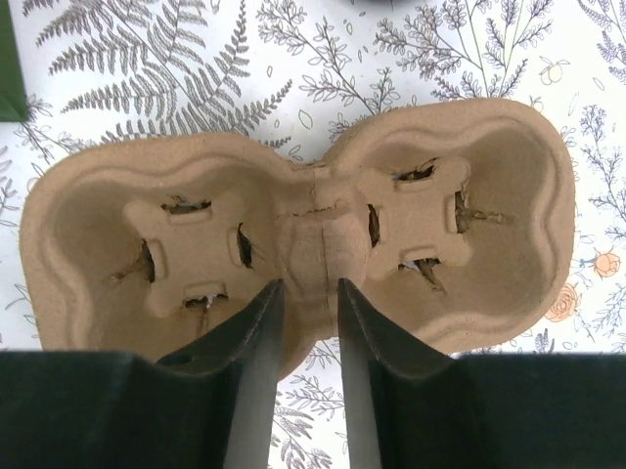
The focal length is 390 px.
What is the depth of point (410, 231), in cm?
18.5
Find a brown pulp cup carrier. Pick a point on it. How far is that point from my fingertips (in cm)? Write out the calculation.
Where the fingertips would meet: pixel (309, 288), depth: about 14.9 cm
Brown pulp cup carrier: pixel (437, 205), depth: about 18.2 cm
Forward = object depth - fingertip depth = 18.2 - 14.9 = 3.3 cm
Right of the fingertips: about 6.0 cm
Down from the fingertips: about -3.5 cm
Straight-line distance = sqrt(forward^2 + right^2 + down^2) = sqrt(3.3^2 + 6.0^2 + (-3.5)^2) = 7.7 cm
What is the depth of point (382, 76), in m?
0.203
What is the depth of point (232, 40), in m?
0.188
